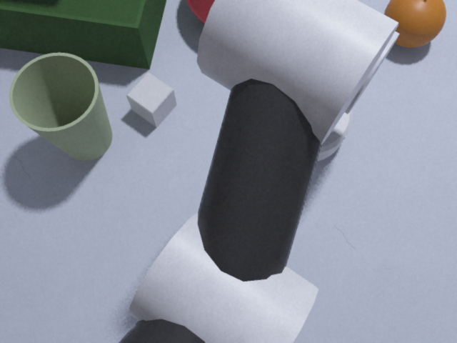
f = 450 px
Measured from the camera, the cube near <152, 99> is 46.2 cm away.
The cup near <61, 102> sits 45.5 cm from the camera.
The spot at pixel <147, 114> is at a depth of 47.1 cm.
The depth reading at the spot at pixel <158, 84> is 46.7 cm.
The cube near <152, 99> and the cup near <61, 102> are 9.1 cm apart.
